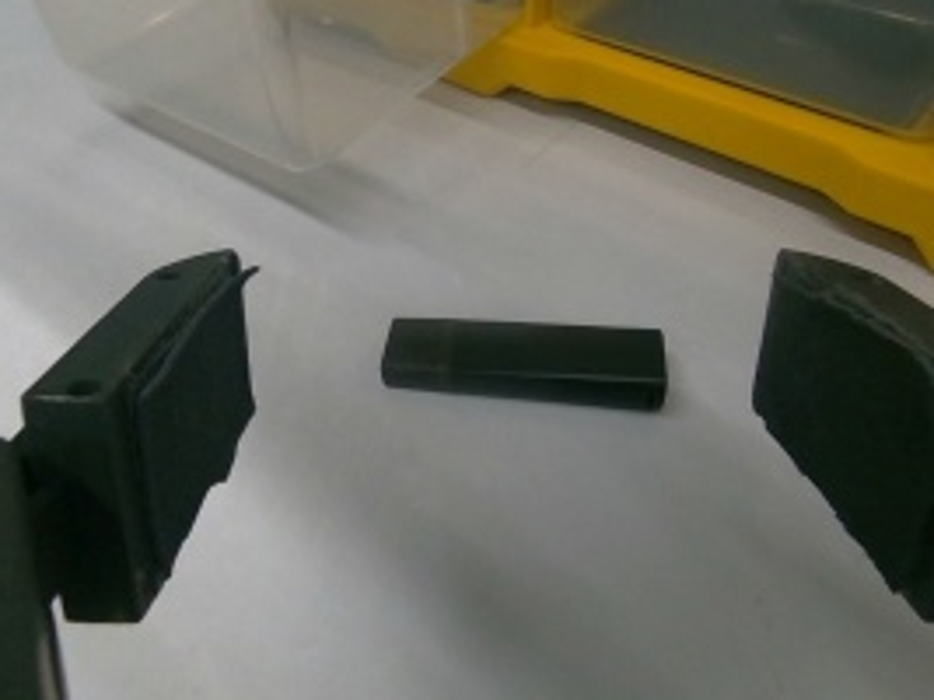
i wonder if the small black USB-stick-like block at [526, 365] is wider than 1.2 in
No
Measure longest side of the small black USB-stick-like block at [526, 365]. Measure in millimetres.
60 mm
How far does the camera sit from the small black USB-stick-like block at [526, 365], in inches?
6 in
